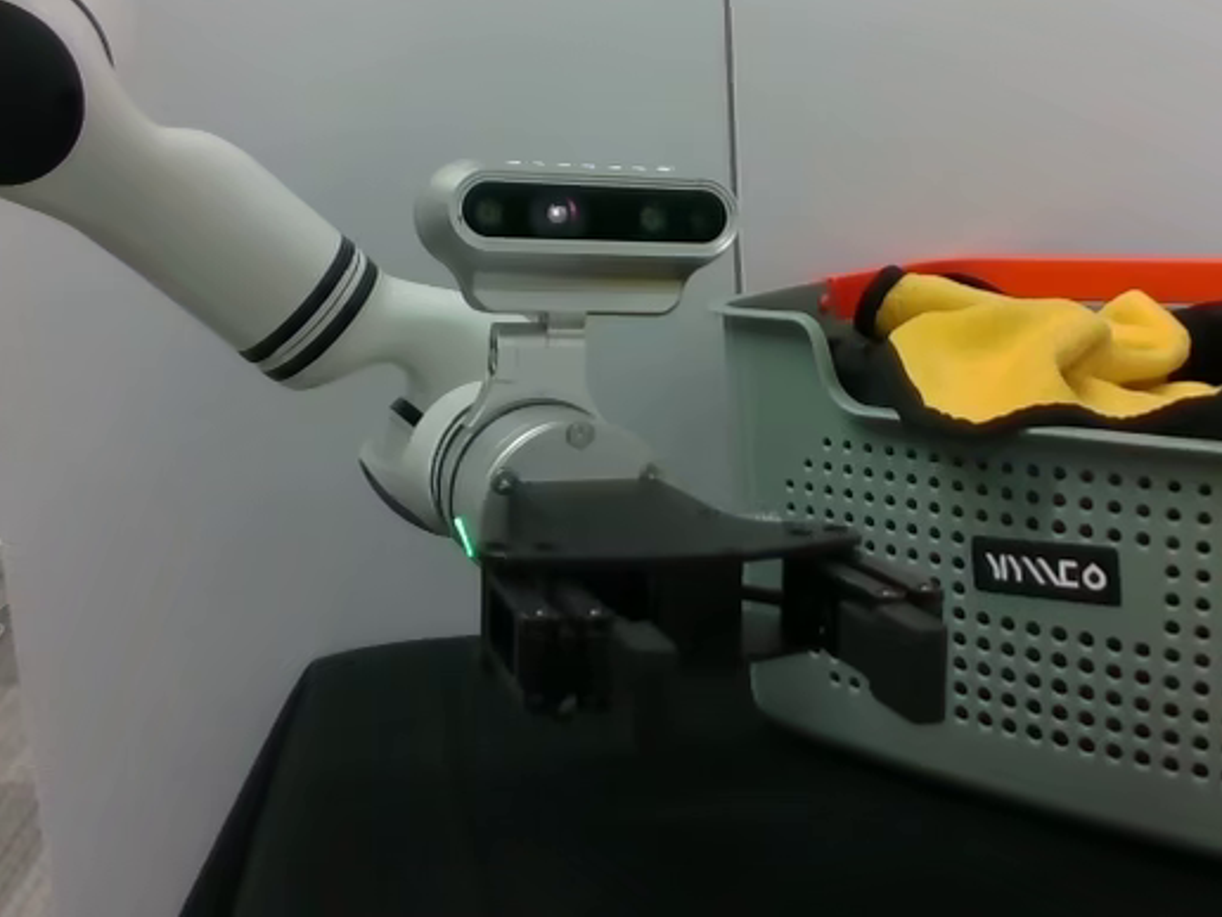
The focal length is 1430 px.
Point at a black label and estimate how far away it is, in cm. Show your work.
Location: (1059, 572)
Edges: (974, 564), (1118, 577)
Apparent size = sqrt((1118 - 974)^2 + (577 - 564)^2) = 145 px
Real size: about 5.4 cm
Distance = focal length * real size / apparent size = 1430 * 5.4 / 145 = 53.3 cm
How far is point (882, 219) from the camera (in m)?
0.77
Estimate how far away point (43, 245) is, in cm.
71.9
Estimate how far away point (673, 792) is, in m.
0.60
